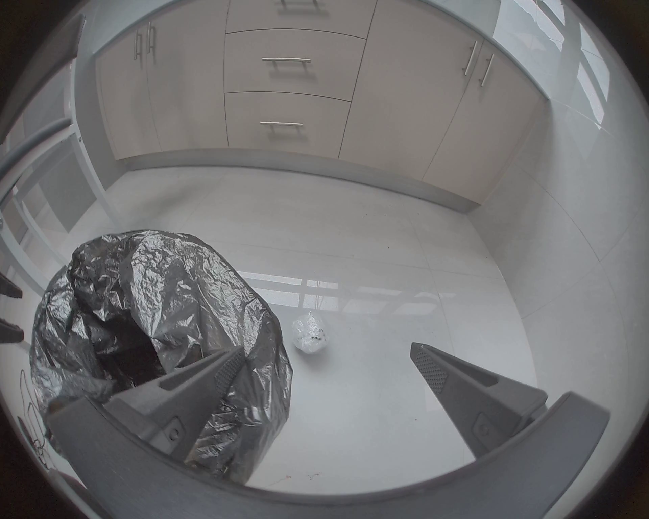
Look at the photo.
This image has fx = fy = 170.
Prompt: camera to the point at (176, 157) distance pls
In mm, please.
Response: 632 millimeters.

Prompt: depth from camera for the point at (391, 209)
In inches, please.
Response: 27 inches.

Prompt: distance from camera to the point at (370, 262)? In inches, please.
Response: 19 inches.

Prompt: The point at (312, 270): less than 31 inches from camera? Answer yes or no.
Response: Yes.

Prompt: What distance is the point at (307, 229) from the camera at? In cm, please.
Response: 53 centimeters.

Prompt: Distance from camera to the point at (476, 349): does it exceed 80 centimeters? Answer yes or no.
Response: No.

